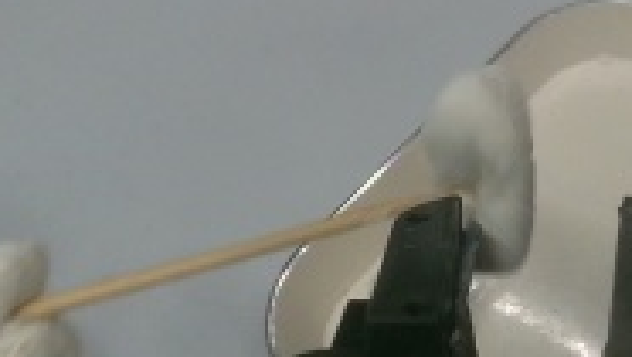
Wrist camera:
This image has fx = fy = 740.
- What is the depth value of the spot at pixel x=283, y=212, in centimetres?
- approximately 22.2cm
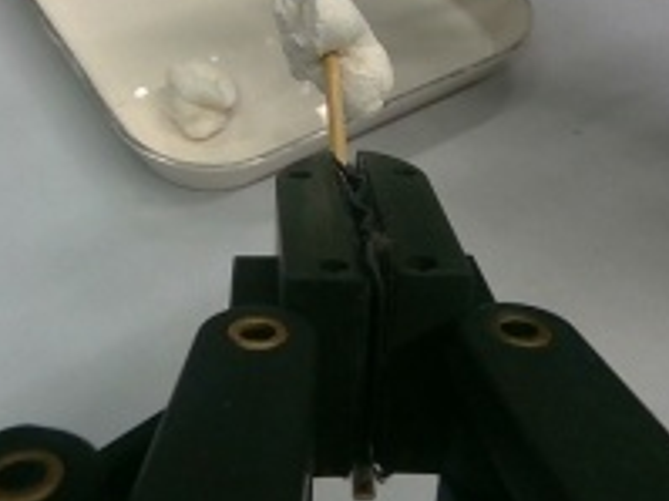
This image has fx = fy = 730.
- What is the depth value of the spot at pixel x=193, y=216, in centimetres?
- approximately 20.6cm
